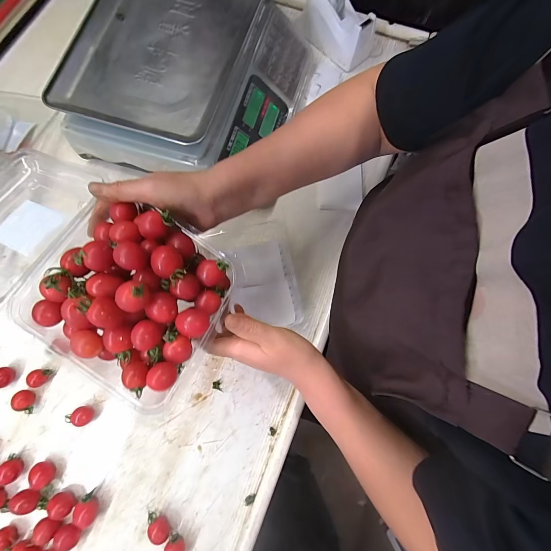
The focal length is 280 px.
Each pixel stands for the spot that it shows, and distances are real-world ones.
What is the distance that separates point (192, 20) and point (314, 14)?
0.251 m

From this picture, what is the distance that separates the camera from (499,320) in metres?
0.202

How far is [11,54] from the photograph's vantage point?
524mm

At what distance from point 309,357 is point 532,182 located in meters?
0.221

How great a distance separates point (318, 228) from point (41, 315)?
0.400 metres

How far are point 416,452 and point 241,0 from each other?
658 mm

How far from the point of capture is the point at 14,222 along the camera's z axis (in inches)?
12.20

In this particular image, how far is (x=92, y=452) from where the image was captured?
1.351 ft

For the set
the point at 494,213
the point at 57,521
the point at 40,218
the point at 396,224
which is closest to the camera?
the point at 494,213

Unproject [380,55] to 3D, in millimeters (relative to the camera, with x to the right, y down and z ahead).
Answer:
(210, -448, 600)

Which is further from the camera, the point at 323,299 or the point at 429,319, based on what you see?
the point at 323,299

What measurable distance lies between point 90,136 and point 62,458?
1.607 feet

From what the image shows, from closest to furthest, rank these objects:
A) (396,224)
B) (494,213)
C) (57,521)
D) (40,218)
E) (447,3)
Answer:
1. (494,213)
2. (396,224)
3. (40,218)
4. (57,521)
5. (447,3)

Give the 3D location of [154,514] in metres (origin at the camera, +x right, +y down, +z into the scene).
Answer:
(-0.172, 0.338, 0.376)

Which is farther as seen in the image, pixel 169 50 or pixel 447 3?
pixel 447 3

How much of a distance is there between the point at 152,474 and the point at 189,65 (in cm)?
59.8

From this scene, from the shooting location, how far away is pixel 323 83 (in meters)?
0.555

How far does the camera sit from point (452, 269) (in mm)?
224

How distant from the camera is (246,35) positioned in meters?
0.443

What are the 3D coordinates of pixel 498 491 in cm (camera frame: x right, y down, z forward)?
(13.8, 13.5, 18.2)

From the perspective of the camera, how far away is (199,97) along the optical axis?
1.284 feet

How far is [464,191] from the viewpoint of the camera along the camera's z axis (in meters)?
0.215
